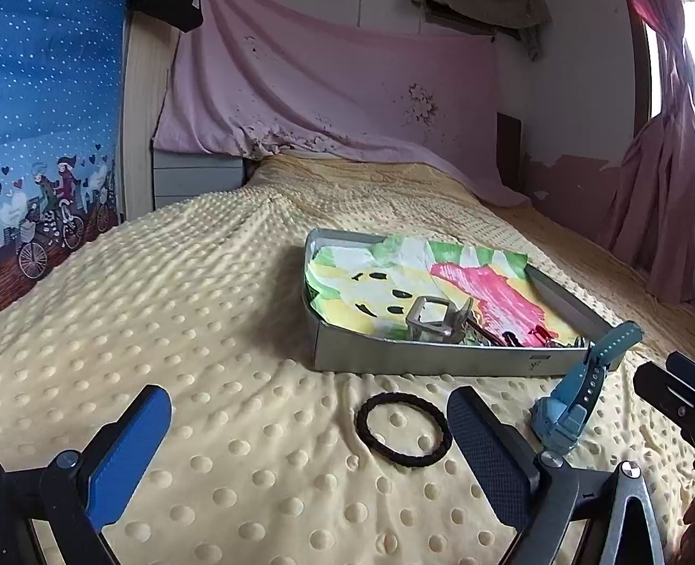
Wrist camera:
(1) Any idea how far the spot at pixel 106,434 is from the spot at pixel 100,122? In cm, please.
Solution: Roughly 107.8 cm
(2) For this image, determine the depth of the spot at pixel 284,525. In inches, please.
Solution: Roughly 4.6 in
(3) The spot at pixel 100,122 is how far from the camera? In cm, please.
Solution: Roughly 71.6 cm
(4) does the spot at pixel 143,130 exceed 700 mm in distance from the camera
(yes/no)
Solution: Yes
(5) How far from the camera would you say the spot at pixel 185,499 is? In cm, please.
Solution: Roughly 11.2 cm
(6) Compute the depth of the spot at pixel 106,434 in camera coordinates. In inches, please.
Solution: Roughly 2.6 in
